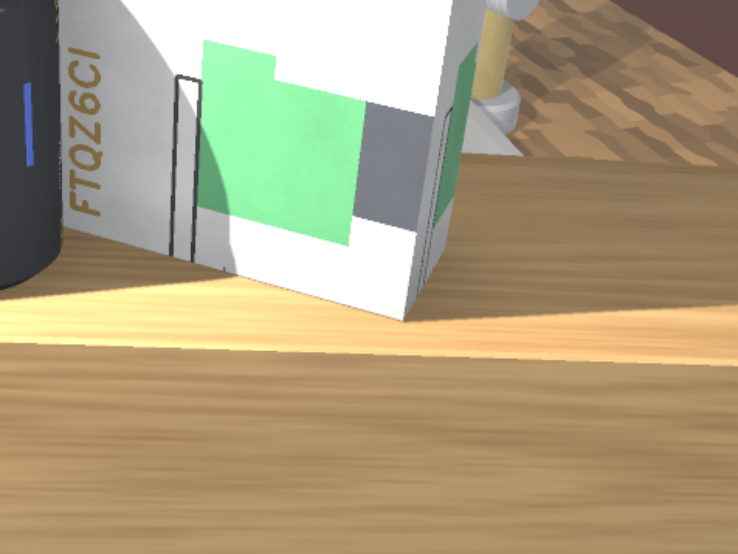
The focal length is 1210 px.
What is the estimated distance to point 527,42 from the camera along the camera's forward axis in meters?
1.413

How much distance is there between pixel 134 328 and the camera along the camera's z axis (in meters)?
0.421

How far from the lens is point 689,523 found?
1.591 ft

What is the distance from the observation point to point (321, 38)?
40.1 centimetres

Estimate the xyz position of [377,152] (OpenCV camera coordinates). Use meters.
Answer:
(0.003, -0.042, 0.414)

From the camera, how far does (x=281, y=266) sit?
0.449m

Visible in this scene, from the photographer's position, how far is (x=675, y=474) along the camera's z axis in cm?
47.0

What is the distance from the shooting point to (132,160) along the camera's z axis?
1.469ft

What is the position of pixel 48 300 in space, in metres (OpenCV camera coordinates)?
(-0.115, 0.008, 0.429)

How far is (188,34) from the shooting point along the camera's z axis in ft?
1.364

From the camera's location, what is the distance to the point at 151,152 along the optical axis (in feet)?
1.455
